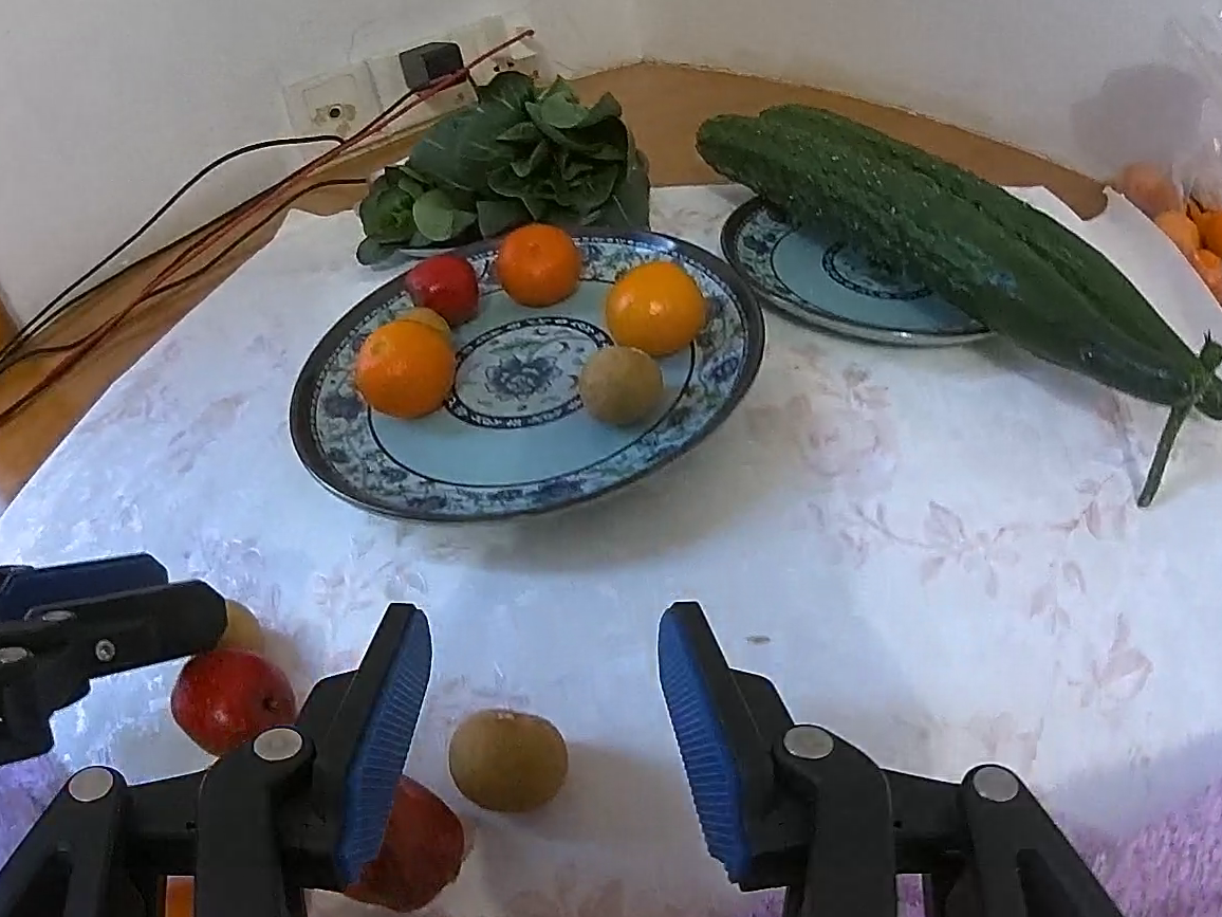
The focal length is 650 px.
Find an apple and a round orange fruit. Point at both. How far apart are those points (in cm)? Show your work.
Apple: pixel (232, 694), depth ≈ 13.9 cm
Round orange fruit: pixel (537, 264), depth ≈ 25.6 cm
Gap in the image plane ≈ 15.4 cm
Depth gap = 25.6 - 13.9 = 11.7 cm
Distance = √(gap in the image plane² + depth gap²) = √(15.4² + 11.7²) = 19.3 cm
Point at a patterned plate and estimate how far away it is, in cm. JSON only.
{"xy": [837, 288], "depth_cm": 24.8}
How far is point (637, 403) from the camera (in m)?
0.20
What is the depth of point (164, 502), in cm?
23.6
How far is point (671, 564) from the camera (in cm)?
17.3
